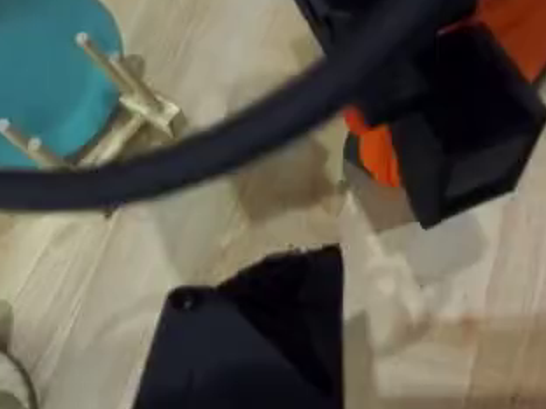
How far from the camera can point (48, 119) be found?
403 mm

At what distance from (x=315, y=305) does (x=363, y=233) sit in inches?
8.89

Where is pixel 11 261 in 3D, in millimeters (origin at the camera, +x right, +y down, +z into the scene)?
(-160, 35, 416)

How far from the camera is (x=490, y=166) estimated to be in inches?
8.04

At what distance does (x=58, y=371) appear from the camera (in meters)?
0.378

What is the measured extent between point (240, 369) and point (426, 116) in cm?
11.0

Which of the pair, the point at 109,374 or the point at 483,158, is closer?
the point at 483,158

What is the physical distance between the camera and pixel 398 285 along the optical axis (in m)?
0.348

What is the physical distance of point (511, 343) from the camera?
321mm

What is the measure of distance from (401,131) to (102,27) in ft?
0.798

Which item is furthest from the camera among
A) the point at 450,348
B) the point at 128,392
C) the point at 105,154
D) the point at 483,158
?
the point at 105,154

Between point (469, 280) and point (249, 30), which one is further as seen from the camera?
point (249, 30)

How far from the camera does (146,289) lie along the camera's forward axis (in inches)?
15.17

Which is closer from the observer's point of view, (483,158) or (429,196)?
(483,158)

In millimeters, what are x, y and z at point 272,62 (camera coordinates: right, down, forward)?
(0, -95, 431)

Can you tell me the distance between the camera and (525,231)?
0.342 meters

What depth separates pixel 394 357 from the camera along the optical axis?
1.093ft

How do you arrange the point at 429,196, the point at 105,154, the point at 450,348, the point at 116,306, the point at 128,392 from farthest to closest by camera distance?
1. the point at 105,154
2. the point at 116,306
3. the point at 128,392
4. the point at 450,348
5. the point at 429,196

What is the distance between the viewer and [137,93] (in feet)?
1.311

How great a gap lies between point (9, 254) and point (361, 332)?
22.7cm

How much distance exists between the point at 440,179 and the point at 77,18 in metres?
0.265

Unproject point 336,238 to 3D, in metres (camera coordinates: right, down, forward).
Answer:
(0.038, 0.020, 0.368)
